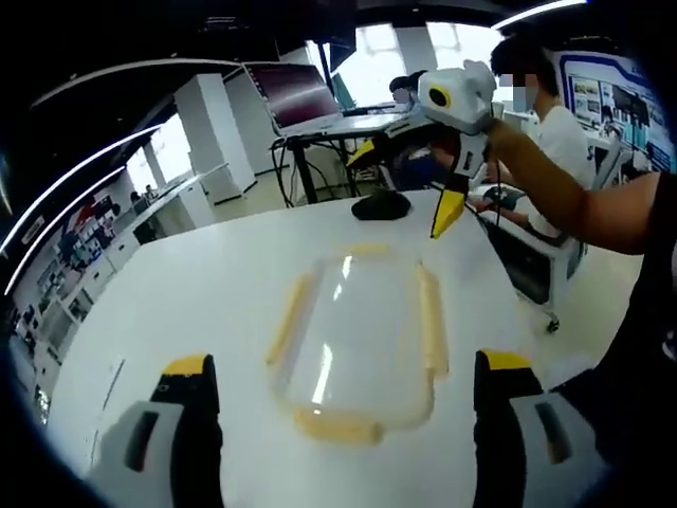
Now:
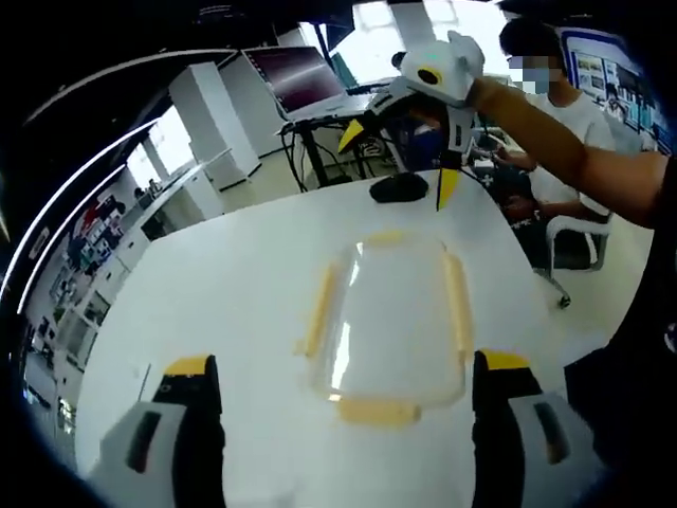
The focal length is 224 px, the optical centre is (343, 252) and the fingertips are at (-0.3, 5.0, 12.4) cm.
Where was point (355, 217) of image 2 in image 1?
[335, 233]
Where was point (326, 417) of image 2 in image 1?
[290, 431]
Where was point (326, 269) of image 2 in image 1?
[297, 280]
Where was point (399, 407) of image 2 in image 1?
[362, 427]
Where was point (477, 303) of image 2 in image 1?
[453, 321]
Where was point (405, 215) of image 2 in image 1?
[385, 233]
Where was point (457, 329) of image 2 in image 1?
[427, 346]
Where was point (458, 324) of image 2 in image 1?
[429, 341]
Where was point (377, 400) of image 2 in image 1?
[341, 416]
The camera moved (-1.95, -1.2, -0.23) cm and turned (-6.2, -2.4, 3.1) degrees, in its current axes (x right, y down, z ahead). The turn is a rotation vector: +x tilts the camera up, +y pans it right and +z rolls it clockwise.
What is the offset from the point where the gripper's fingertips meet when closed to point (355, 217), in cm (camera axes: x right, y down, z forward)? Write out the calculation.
In image 1: (335, 233)
Lens distortion: too large to triangulate
Depth by eye: about 36.0 cm
Right of the camera = (x - centre x) * depth / focal length = (355 - 343) * 36.0 / 224 = 1.9 cm
Down from the camera = (y - centre y) * depth / focal length = (217 - 252) * 36.0 / 224 = -5.6 cm
From the fingertips = (right, down, depth) - fingertips = (1.9, -5.6, 36.0) - (-0.3, 5.0, 12.4) = (2.2, -10.6, 23.6) cm
Is that point where the fingertips would close? no
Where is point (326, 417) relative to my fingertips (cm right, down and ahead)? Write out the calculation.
In image 1: (290, 431)
Lens distortion: too large to triangulate
Depth by eye: about 15.9 cm
Right of the camera: about -1.6 cm
Down from the camera: about 14.7 cm
From the fingertips = (right, down, depth) - fingertips = (-1.6, 14.7, 15.9) - (-0.3, 5.0, 12.4) = (-1.3, 9.7, 3.5) cm
Is that point where the fingertips would close? no
